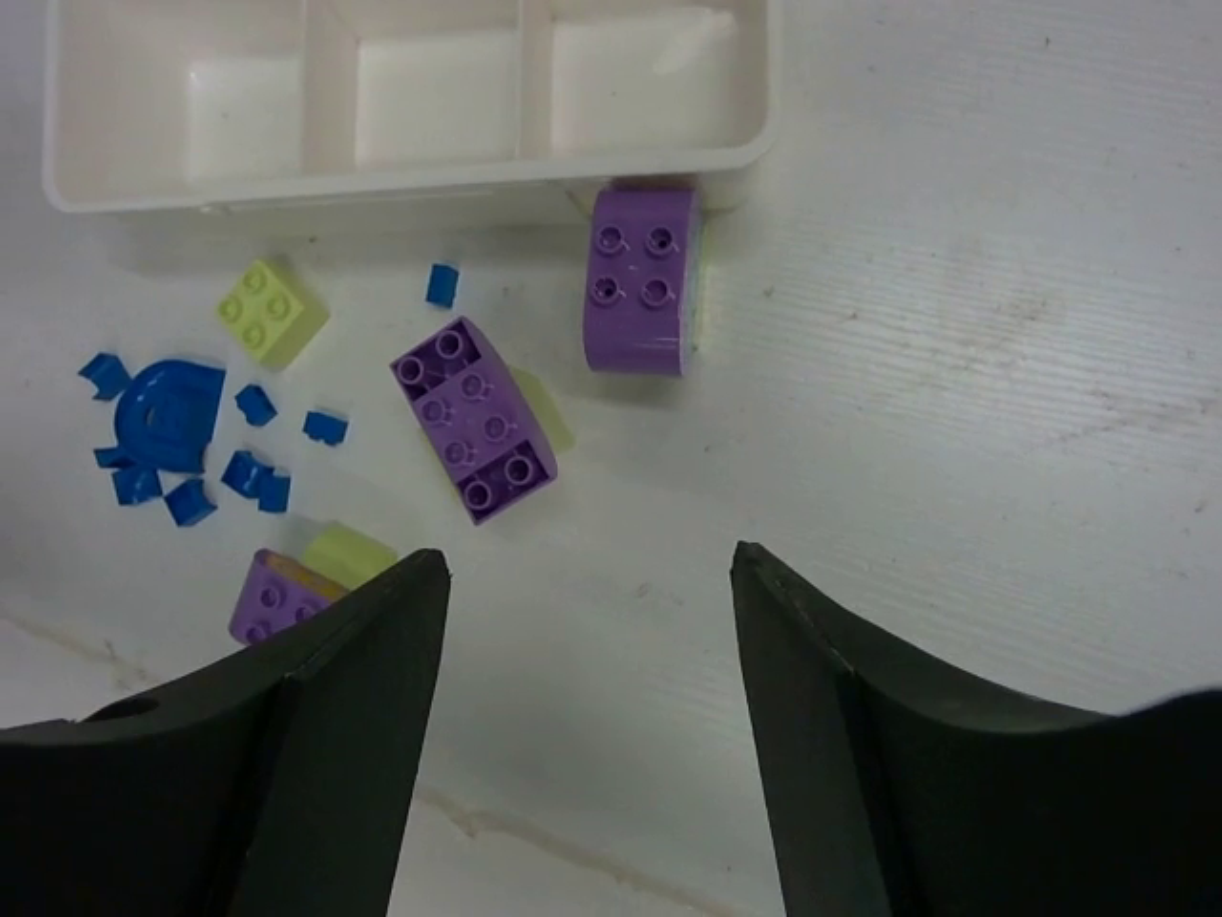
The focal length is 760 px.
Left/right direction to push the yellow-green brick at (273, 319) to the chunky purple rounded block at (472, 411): right.
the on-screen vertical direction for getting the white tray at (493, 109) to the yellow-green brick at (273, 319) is down
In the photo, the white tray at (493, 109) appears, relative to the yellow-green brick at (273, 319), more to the right.
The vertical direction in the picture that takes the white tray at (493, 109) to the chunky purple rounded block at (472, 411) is down.
